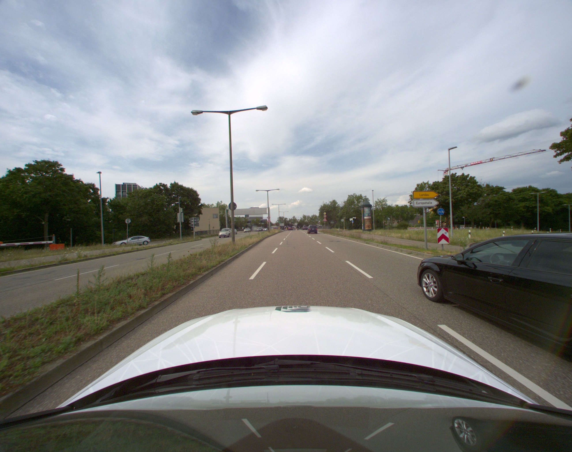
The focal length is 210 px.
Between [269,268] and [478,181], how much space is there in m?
61.3

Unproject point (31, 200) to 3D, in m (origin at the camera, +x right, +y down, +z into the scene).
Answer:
(-31.49, -2.87, 26.04)

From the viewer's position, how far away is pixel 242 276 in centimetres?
663

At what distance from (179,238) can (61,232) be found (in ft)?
56.3

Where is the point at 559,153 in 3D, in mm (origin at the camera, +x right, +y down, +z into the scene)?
(23790, -6173, 18877)

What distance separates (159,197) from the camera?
1635 inches

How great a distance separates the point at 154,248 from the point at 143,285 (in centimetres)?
1904

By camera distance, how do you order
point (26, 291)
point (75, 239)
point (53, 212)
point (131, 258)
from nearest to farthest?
point (26, 291), point (131, 258), point (53, 212), point (75, 239)

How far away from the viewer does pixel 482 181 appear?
5493 centimetres

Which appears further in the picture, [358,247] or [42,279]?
[358,247]

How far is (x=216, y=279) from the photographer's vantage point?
6.20 meters

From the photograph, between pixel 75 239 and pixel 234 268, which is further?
pixel 75 239

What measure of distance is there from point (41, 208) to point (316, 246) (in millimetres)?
36248

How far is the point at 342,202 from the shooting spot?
7690 cm

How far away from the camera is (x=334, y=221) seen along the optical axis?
76841 millimetres

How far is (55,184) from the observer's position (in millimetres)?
26757

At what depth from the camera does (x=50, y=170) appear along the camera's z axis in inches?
1081

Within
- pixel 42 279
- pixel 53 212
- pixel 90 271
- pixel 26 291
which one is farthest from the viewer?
pixel 53 212

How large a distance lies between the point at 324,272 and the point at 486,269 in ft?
14.3

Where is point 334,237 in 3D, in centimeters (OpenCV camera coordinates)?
(593, 161, 2827)

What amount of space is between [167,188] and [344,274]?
50.9 metres

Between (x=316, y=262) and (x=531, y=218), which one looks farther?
(x=531, y=218)

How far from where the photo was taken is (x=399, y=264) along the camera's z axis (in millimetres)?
8253
